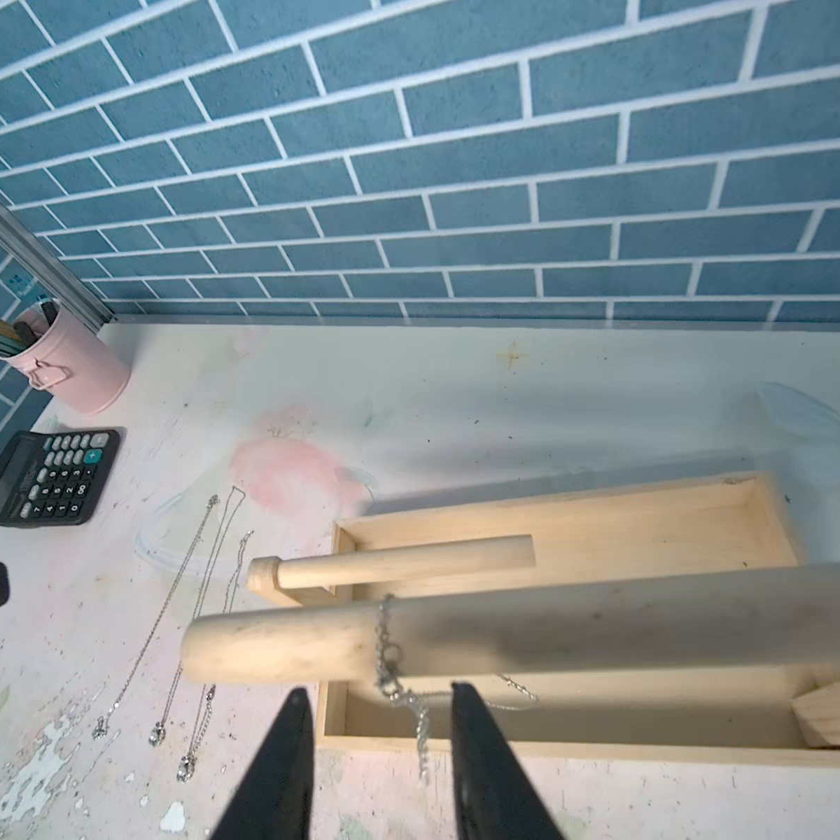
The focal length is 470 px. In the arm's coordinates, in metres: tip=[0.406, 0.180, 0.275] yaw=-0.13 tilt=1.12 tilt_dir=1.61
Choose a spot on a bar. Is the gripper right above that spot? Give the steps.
Bar: at (598, 633)
Spot straight below the gripper: (508, 771)
Error right in the image ≈ 0.048 m
Error up in the image ≈ 0.014 m
Image right, in the arm's axes = (cos(yaw), sin(yaw)) = (cos(-0.13), sin(-0.13)) = (0.992, -0.130)
Image up, in the arm's axes = (-sin(yaw), cos(yaw)) = (0.130, 0.992)
Move = error right × image right + error up × image up = 0.048 × (0.992, -0.130) + 0.014 × (0.130, 0.992) = (0.049, 0.008) m
Goal = tip + move = (0.406, 0.180) + (0.049, 0.008) = (0.455, 0.188) m
Distance to move = √(0.049² + 0.008²) = 0.050 m
Lined up (within 0.02 m)? 0.050 ≥ 0.02, so no
